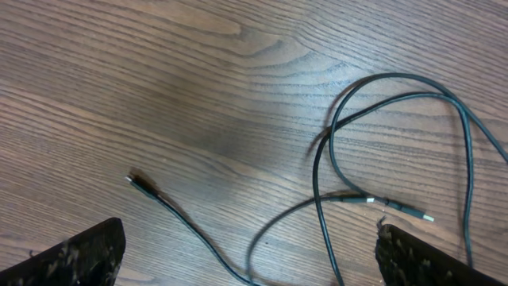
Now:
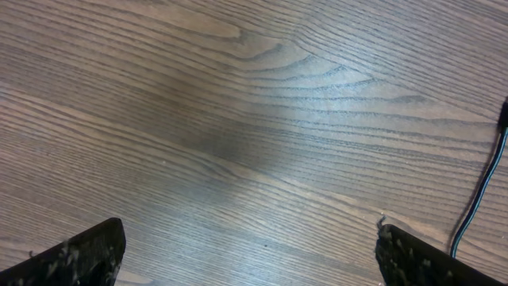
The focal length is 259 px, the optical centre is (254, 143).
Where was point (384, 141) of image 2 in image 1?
[385, 138]
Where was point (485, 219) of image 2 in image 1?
[486, 216]
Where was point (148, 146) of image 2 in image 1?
[148, 144]
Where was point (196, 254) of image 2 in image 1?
[197, 252]
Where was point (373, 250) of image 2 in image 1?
[373, 249]
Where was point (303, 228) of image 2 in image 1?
[304, 225]
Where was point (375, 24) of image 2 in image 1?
[377, 20]
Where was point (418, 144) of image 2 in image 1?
[420, 141]
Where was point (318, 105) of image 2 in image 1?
[319, 102]
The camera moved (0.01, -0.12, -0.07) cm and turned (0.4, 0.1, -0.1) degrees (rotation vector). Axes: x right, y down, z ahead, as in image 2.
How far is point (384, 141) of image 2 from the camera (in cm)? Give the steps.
Same point in image 1: (385, 138)
Lens distortion: small
Corrected for the turn = (385, 138) rotated by (-0.4, -0.1, 0.1) degrees = (384, 140)
Shift in y = 140 − 141 = -1 px, too small to triangulate
Depth ≈ 25.6 cm
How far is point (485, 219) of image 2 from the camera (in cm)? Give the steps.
Same point in image 1: (486, 216)
Lens distortion: small
Corrected for the turn = (486, 216) rotated by (-0.4, -0.1, 0.1) degrees = (486, 218)
Shift in x = 486 − 485 = 1 px, too small to triangulate
Depth ≈ 27.3 cm
